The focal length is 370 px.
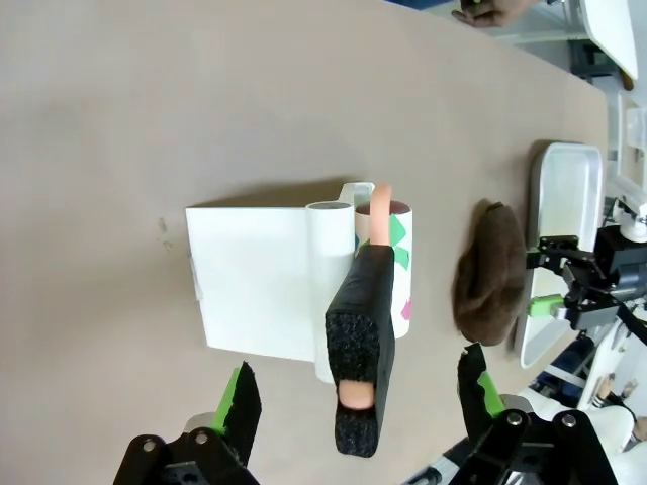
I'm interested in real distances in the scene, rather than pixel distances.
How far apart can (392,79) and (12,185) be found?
0.987 feet

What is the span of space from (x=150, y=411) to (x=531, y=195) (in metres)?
0.507

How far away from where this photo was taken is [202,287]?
0.793 ft

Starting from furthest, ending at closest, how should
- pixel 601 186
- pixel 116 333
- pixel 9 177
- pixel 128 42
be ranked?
pixel 601 186 → pixel 116 333 → pixel 128 42 → pixel 9 177

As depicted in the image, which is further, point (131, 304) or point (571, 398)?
point (571, 398)

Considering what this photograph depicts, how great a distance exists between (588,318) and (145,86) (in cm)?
46.6

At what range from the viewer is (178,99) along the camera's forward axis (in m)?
0.209

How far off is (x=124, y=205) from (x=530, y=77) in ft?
1.640

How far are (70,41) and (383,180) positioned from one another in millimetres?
265

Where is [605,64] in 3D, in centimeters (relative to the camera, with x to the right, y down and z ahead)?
(252.3, -164.9, 228.3)

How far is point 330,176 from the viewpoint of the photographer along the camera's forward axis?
0.926 feet

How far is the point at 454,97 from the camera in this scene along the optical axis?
1.103 feet

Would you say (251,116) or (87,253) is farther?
(251,116)

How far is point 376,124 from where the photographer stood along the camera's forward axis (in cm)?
29.4

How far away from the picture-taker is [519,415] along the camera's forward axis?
3.28 inches

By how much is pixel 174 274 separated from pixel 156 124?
0.326 ft

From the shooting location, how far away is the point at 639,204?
28.3 cm

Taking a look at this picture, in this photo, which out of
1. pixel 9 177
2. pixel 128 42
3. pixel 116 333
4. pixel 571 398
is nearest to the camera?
pixel 9 177

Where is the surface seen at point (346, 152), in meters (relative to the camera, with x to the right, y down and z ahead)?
(0.018, -0.076, 0.285)

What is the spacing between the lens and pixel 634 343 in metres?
2.398

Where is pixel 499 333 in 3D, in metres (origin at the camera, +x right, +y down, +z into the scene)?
(0.211, 0.103, 0.397)

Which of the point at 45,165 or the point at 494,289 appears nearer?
the point at 45,165

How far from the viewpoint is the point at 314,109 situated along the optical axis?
262 mm
